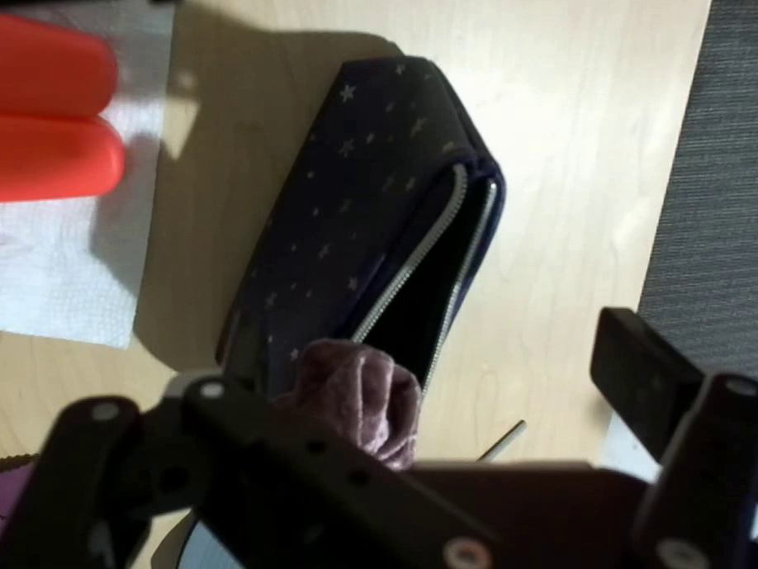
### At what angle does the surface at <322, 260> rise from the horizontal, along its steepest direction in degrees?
About 90°.

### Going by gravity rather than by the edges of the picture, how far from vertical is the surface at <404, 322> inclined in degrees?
About 67°.

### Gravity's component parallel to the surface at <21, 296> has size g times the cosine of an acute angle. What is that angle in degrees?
About 75°.

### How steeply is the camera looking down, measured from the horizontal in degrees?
About 60°.

